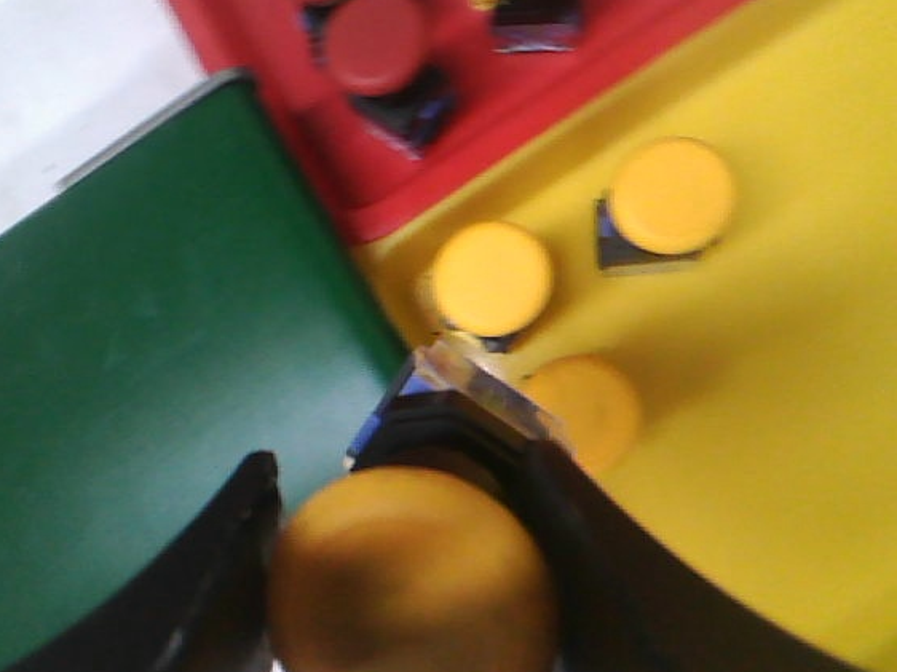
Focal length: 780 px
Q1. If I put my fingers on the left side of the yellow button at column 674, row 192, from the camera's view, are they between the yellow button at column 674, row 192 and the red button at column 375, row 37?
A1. yes

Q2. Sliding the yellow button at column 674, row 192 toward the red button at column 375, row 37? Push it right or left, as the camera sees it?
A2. left

